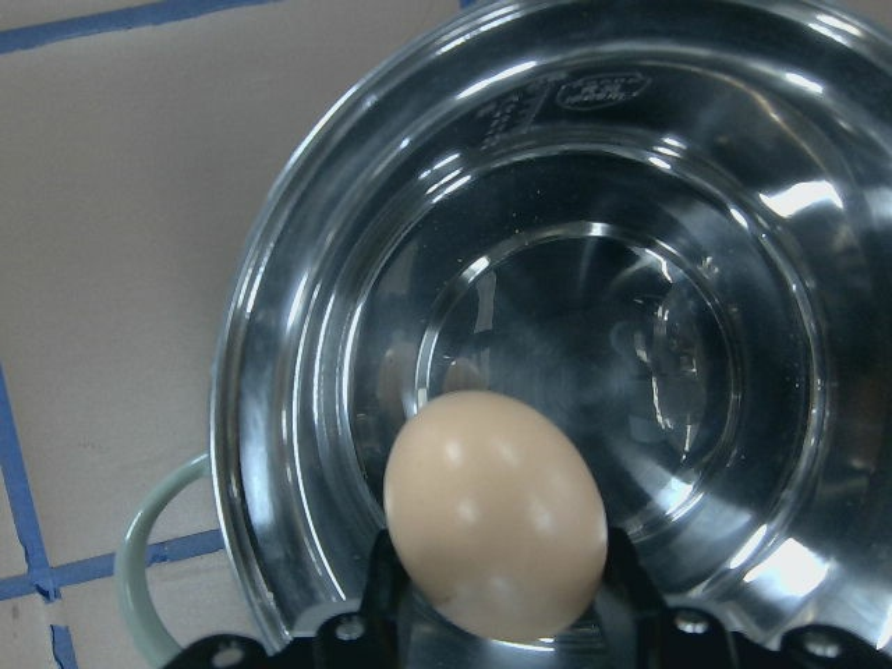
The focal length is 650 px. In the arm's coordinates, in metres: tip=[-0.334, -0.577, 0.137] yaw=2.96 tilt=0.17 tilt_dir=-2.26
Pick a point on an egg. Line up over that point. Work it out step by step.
Egg: at (494, 508)
Going straight down, the gripper lands at: (499, 568)
Gap right in the image: about -0.005 m
Gap up in the image: about 0.020 m
Image right, in the arm's axes = (cos(yaw), sin(yaw)) = (cos(2.96), sin(2.96)) = (-0.984, 0.181)
Image up, in the arm's axes = (-sin(yaw), cos(yaw)) = (-0.181, -0.984)
Move = gap right * image right + gap up * image up = -0.005 * (-0.984, 0.181) + 0.020 * (-0.181, -0.984) = (0.001, -0.021) m
Target = tip + move = (-0.334, -0.577) + (0.001, -0.021) = (-0.333, -0.598) m
Length of the move = sqrt(0.001^2 + (-0.021)^2) = 0.021 m
Already lined up (within 0.02 m)? 0.021 >= 0.02, so no
